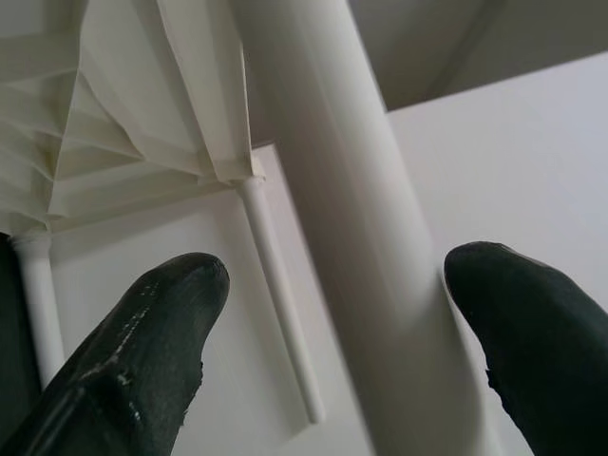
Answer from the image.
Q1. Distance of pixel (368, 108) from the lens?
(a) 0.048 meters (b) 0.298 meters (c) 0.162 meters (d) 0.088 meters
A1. (d)

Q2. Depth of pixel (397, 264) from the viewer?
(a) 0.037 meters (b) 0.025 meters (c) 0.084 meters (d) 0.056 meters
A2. (c)

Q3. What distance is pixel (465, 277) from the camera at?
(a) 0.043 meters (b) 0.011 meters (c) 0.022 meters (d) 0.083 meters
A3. (d)

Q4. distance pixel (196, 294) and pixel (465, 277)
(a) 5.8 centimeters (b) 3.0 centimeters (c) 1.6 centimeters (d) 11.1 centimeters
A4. (a)

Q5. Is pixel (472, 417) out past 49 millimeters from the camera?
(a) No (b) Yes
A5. (b)

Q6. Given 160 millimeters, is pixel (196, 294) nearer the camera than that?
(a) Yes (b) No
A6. (a)

